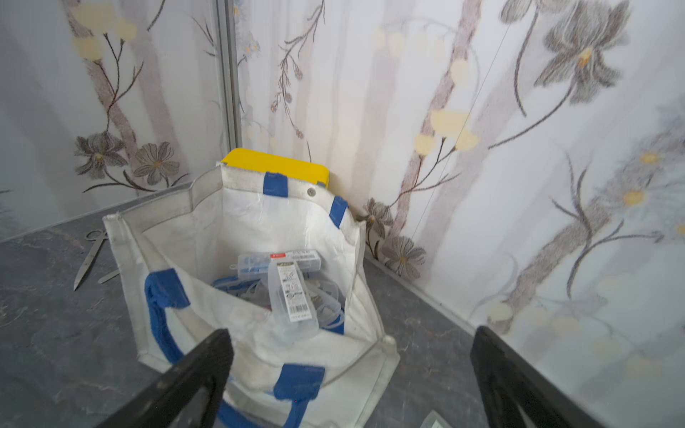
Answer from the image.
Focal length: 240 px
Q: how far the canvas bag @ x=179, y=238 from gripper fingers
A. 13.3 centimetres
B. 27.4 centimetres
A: B
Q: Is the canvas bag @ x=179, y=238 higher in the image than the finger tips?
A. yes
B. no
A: A
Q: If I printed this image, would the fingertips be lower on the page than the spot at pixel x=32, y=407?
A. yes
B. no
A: B
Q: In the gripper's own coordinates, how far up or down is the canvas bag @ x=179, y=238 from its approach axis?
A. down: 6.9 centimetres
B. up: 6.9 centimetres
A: A
